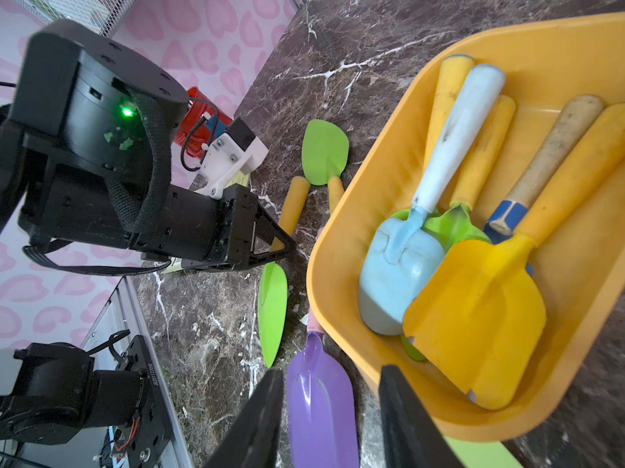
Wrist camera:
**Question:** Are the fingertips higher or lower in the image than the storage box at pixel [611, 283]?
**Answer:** lower

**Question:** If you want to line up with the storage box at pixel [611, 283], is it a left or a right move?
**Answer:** right

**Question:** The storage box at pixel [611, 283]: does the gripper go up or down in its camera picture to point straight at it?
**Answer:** up

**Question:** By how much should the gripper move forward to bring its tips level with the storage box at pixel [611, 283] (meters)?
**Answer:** 0.032 m

